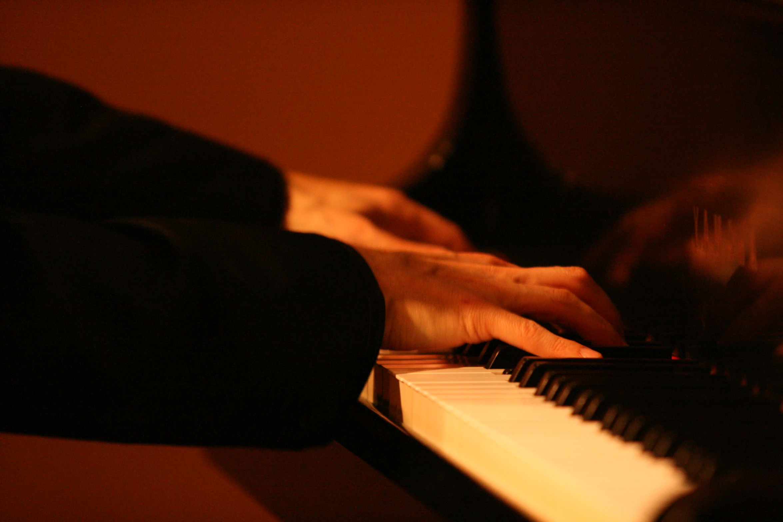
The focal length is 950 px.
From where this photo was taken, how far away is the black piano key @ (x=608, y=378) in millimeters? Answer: About 478 millimetres.
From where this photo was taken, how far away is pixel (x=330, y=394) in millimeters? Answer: About 494 millimetres.
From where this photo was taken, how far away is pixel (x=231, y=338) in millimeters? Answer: About 480 millimetres.
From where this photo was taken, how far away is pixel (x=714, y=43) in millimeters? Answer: About 542 millimetres.
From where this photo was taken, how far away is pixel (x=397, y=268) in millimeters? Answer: About 563 millimetres.
